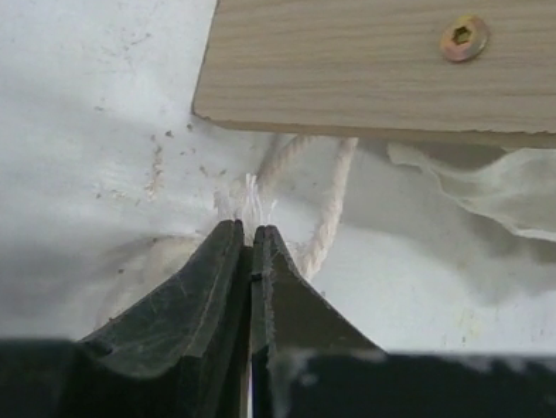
Q: distance between the spot at <244, 254> and the spot at <337, 2>, in m? 0.093 m
Depth-wise, which is further back, the spot at <336, 58> or the spot at <160, 80>? The spot at <160, 80>
What's the z-distance of the spot at <64, 9> from the camera, in m? 0.172 m
Which of the spot at <37, 72> or the spot at <405, 295> is the shorter distance from the camera? The spot at <37, 72>
The spot at <160, 80> is how far from the spot at <405, 295>, in m? 0.196 m
Distance from the spot at <37, 72> to the spot at <336, 58>, in m? 0.085 m
